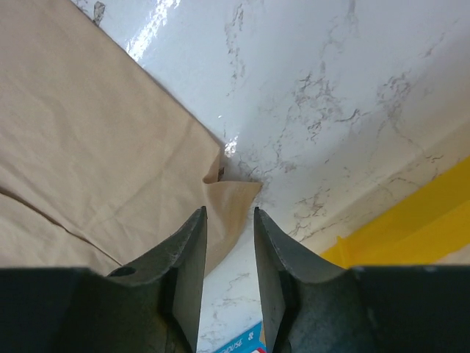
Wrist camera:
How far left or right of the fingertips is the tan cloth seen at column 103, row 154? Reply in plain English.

Relative to the jaws, the side-to-side position of the tan cloth seen at column 103, row 154 is 9.6 cm to the left.

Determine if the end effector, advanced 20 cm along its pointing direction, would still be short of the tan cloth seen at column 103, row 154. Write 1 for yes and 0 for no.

0

